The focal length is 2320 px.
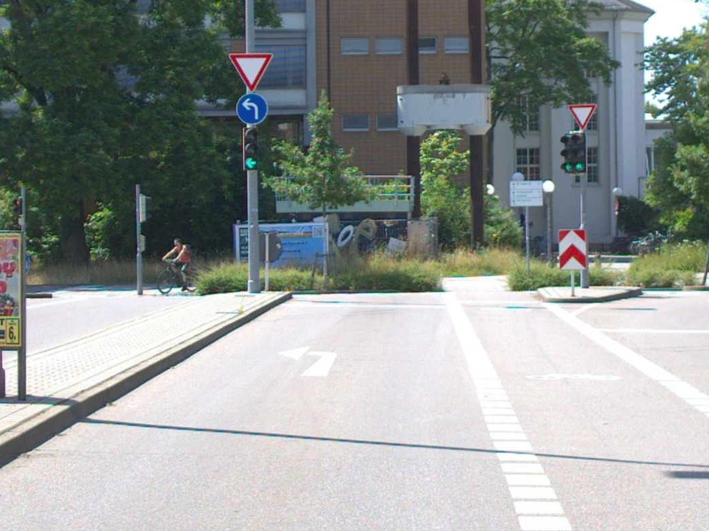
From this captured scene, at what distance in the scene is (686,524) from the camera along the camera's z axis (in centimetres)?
1206

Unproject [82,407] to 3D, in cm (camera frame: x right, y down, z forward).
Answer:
(-201, 105, 1723)

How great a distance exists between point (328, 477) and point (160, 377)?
24.5 ft

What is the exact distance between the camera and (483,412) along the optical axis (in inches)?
739

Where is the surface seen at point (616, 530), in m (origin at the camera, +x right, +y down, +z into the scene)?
(1.32, 1.33, 11.73)

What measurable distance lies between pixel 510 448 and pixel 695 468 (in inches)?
56.5

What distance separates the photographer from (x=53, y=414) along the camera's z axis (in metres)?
16.4

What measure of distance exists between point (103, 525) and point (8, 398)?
5815 millimetres

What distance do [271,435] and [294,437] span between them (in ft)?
0.74

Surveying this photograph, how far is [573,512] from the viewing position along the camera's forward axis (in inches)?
488

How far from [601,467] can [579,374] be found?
8.44m

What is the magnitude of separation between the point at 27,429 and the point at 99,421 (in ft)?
6.21

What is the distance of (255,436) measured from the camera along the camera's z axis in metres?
16.5

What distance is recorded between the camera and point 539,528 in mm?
11711

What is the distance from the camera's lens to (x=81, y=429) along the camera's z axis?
54.1 feet

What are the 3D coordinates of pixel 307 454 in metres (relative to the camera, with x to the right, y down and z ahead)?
(-0.32, 1.24, 15.36)

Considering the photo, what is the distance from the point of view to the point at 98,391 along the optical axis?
732 inches

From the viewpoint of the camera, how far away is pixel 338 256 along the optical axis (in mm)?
72294
